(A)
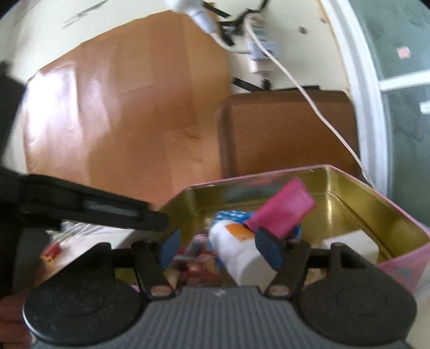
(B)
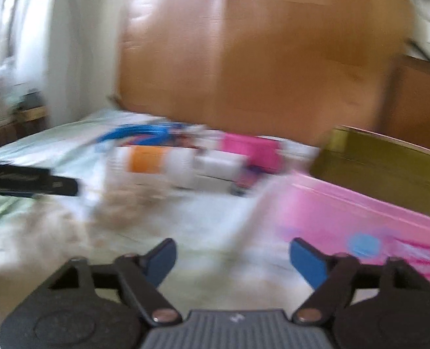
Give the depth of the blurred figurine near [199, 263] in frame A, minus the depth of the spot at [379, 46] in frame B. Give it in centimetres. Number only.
-14.4
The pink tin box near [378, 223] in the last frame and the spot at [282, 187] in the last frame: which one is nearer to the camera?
pink tin box near [378, 223] in the last frame
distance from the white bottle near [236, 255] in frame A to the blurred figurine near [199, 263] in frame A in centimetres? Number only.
4.8
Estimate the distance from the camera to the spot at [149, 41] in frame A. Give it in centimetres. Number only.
38.5
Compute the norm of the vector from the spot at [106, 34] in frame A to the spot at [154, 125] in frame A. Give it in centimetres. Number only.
33.6
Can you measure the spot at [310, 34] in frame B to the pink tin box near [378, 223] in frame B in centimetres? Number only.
42.0
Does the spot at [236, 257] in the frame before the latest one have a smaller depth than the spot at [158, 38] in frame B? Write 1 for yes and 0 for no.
1
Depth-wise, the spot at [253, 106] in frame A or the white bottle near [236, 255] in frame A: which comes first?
white bottle near [236, 255] in frame A
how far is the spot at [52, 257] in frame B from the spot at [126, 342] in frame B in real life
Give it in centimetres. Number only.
17.8
